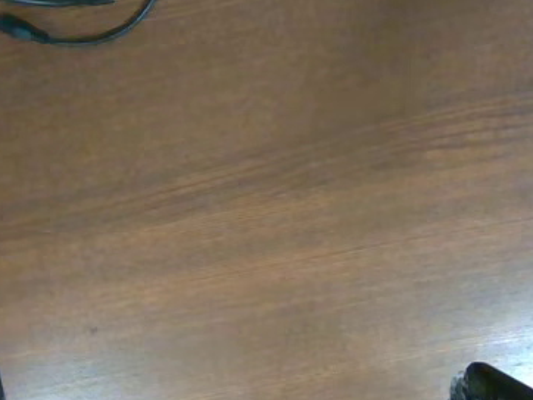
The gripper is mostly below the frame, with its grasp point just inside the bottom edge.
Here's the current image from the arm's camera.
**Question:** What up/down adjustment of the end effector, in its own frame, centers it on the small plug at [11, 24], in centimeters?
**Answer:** up: 3.9 centimeters

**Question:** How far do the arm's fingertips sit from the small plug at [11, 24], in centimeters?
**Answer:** 43.8 centimeters

